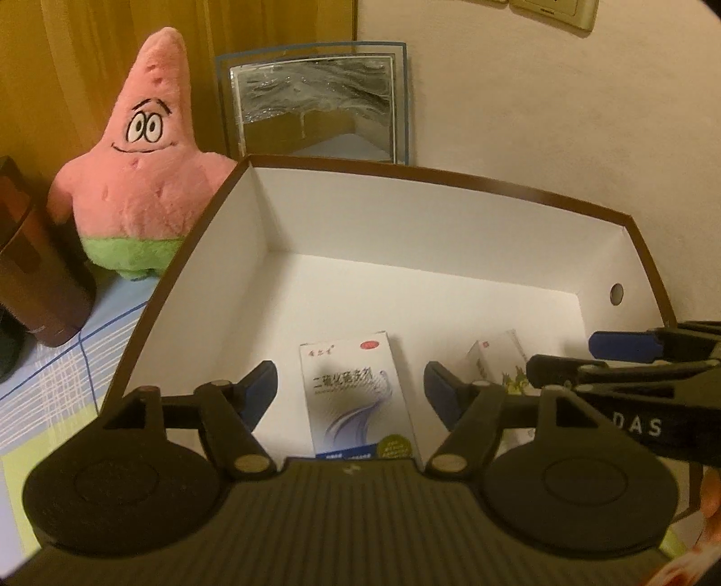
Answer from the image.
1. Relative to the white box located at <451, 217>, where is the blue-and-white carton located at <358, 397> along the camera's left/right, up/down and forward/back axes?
Left: 7.7 centimetres; down: 12.8 centimetres; back: 5.4 centimetres.
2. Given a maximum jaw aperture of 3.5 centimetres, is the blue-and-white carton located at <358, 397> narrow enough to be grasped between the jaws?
No.
